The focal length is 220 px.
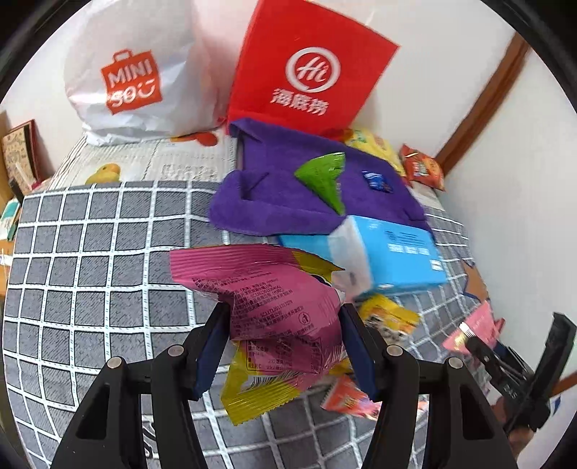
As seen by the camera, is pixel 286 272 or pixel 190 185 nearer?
pixel 286 272

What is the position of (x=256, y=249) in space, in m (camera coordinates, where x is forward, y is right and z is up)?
(0.109, -0.014, 0.001)

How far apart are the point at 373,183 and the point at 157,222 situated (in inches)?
14.38

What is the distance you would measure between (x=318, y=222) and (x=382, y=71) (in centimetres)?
29.8

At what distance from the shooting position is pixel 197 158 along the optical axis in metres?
0.286

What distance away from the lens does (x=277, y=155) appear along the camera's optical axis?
343 millimetres

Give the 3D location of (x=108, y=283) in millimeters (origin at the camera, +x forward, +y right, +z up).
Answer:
(161, -167, -31)

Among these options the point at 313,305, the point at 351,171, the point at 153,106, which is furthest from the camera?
the point at 351,171

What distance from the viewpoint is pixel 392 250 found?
0.739ft

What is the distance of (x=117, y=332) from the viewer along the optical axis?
0.143 meters

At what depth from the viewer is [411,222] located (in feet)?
1.167

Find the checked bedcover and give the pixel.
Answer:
(90, 271)

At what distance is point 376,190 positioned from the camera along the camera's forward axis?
0.389 meters

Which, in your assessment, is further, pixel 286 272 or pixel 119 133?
pixel 119 133

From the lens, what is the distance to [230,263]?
100 millimetres

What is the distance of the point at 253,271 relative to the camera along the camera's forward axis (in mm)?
101

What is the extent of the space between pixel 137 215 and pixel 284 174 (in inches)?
8.36

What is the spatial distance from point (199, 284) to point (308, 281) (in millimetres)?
50
